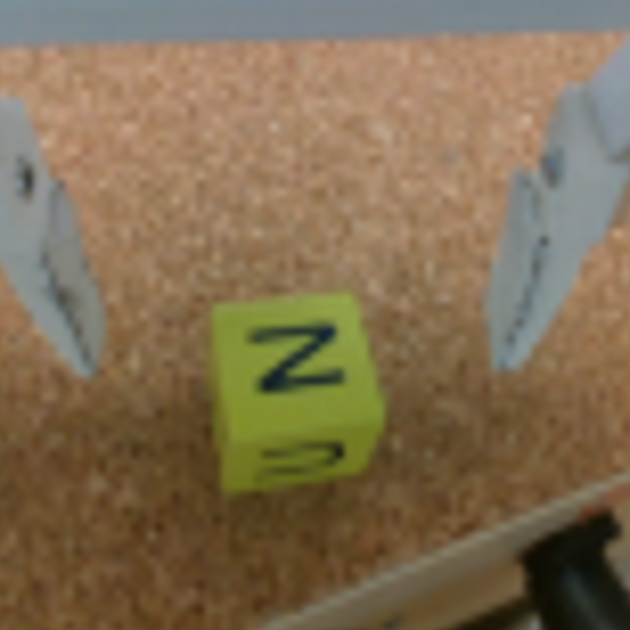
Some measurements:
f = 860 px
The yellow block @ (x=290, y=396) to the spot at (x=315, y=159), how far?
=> Just about 9.6 centimetres.
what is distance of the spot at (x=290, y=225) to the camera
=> Estimated at 24.0 centimetres.
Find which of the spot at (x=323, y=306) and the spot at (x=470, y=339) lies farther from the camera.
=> I'd go with the spot at (x=470, y=339).
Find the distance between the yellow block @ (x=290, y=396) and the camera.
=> Maybe 18.0 centimetres.
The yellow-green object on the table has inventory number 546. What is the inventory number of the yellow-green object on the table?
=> Its inventory number is 546.
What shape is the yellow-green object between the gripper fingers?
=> A cube
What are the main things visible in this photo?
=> Gripper fingers, a lettered block, a speckled surface, a black object
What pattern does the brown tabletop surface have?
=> Fine speckles, like cork
